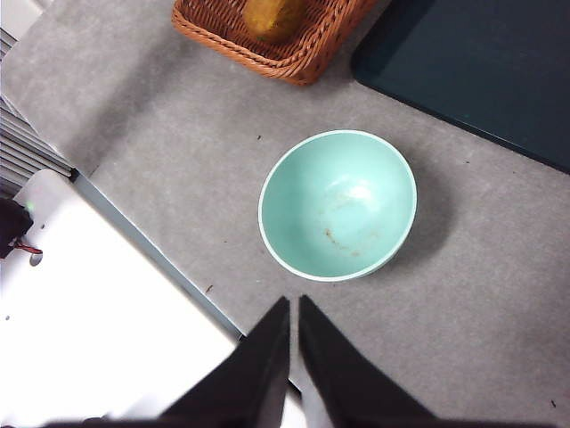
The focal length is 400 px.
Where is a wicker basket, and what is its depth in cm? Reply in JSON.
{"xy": [266, 47], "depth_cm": 43.9}
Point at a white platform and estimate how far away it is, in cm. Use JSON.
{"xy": [88, 313], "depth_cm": 40.5}
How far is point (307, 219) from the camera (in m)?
0.35
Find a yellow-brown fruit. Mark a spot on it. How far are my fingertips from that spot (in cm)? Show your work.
Where the fingertips would meet: pixel (295, 309), depth ≈ 12.3 cm
Yellow-brown fruit: pixel (275, 15), depth ≈ 39.9 cm
Ahead = object depth - fingertip depth = 39.9 - 12.3 = 27.6 cm
Right of the fingertips ≈ -1.7 cm
Down from the fingertips ≈ -22.5 cm
Total distance = √(ahead² + right² + down²) = √(27.6² + (-1.7)² + (-22.5)²) = 35.6 cm
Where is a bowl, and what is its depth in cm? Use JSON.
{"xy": [337, 204], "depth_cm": 35.3}
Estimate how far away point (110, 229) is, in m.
0.43
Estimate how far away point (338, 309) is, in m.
0.33
